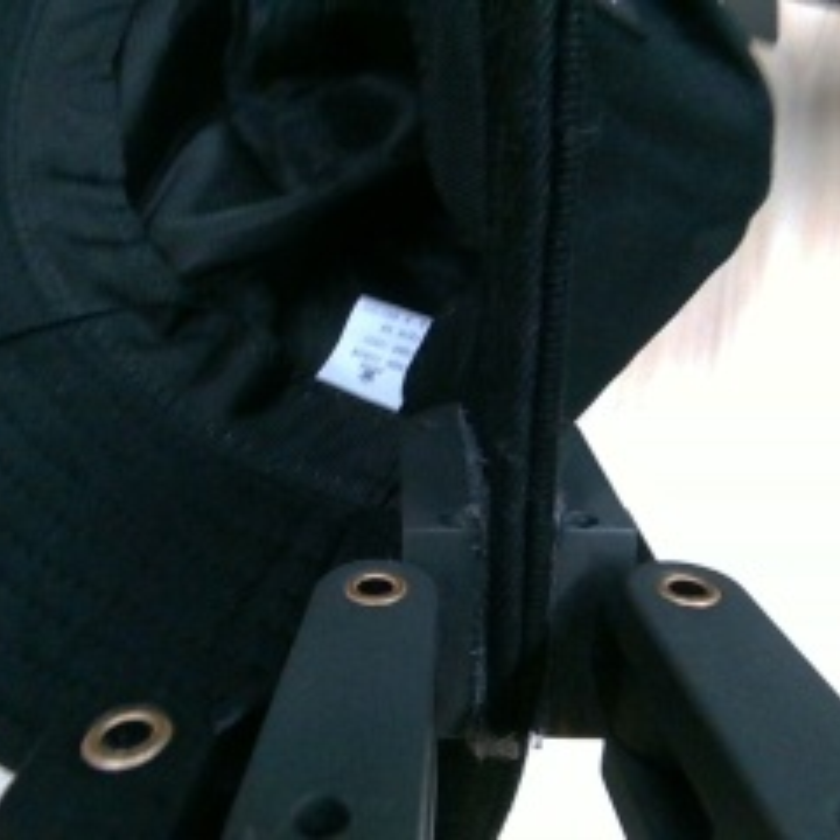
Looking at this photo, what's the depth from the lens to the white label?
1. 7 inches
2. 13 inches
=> 1
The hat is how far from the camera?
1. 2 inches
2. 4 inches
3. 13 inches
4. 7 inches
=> 4
